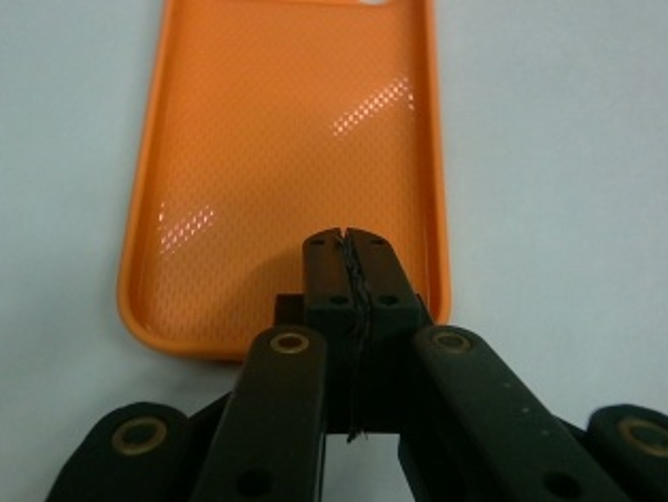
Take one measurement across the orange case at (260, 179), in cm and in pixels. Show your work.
Physical size ≈ 7.8 cm
Opposite edges: (137, 179), (441, 179)
Size in pixels = 441 - 137 = 304 px
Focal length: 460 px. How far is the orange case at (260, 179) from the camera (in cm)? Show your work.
Distance from the camera = focal length * physical size / size in pixels = 460 * 7.8 / 304 = 11.8 cm
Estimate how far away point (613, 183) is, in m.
0.126
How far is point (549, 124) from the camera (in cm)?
13.2
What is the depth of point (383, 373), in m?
0.075
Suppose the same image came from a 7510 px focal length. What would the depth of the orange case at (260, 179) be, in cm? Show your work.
Distance from the camera = focal length * physical size / size in pixels = 7510 * 7.8 / 304 = 192.7 cm
